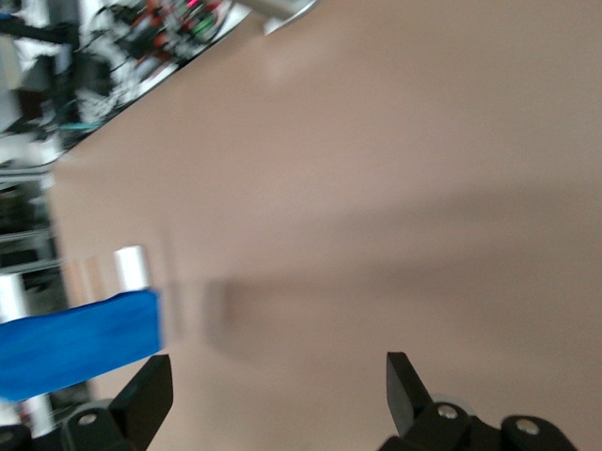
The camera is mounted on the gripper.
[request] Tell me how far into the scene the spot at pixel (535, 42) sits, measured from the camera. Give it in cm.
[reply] About 32.1 cm
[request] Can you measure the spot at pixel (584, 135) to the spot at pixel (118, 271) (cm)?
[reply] About 93.8 cm
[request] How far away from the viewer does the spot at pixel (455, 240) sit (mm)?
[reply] About 394 mm
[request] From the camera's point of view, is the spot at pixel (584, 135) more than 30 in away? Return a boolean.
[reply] False
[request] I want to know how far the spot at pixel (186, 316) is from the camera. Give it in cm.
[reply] About 76.4 cm
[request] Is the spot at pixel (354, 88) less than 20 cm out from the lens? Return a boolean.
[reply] False
